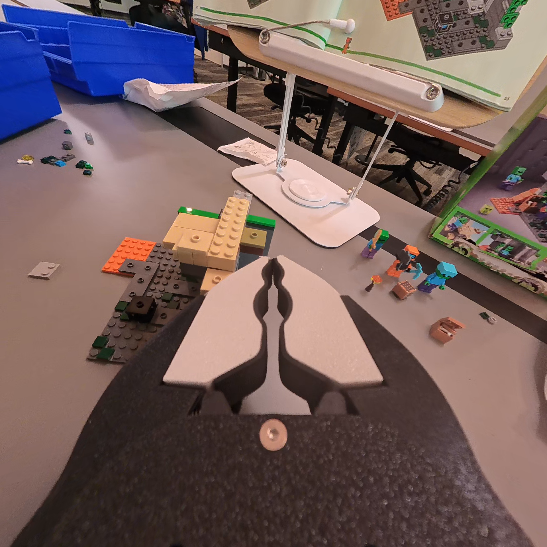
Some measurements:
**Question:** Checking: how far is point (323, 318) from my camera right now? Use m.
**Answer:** about 0.084 m

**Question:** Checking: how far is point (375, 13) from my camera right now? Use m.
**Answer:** about 0.225 m

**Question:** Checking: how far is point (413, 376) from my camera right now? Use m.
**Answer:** about 0.065 m

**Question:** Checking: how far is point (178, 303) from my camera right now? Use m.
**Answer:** about 0.207 m

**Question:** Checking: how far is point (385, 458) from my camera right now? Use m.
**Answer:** about 0.046 m

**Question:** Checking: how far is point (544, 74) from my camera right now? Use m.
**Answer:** about 0.938 m

